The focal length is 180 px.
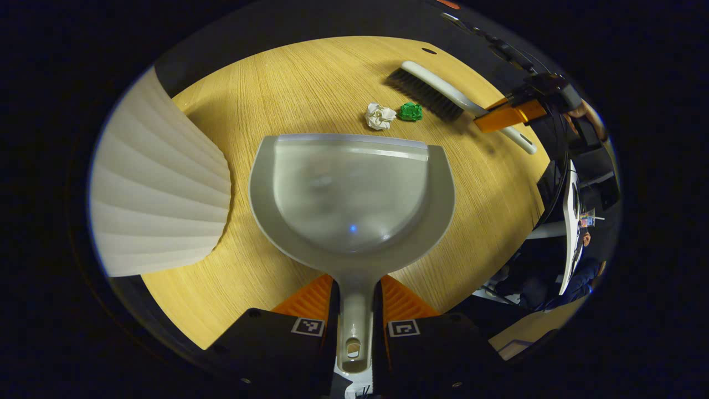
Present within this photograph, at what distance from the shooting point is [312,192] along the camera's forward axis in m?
0.155

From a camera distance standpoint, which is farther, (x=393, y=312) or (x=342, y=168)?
(x=342, y=168)

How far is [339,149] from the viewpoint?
157 millimetres

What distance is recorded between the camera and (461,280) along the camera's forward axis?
0.524ft

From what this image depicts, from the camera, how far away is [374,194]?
0.520 feet

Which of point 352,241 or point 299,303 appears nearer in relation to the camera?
point 299,303

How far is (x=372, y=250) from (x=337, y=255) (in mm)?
31

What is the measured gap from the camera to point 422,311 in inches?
3.03

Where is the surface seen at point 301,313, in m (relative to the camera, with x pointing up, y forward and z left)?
(-0.071, 0.076, 0.030)

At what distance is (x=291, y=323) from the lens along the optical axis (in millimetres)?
60

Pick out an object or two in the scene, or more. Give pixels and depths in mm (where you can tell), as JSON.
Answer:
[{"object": "grey dustpan", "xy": [352, 191], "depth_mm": 157}, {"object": "white ribbed garbage bin", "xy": [158, 188]}, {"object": "white paper ball", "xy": [379, 116]}, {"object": "small broom", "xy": [437, 94]}, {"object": "green paper ball", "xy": [410, 111]}]

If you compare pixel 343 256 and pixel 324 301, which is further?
pixel 343 256

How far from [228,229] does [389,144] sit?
0.188 meters

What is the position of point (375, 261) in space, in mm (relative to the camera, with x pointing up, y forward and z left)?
(-56, 135, -17)

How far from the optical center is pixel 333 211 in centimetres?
15.4

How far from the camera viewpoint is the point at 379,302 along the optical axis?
9.0cm

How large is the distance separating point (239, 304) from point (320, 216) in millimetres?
152
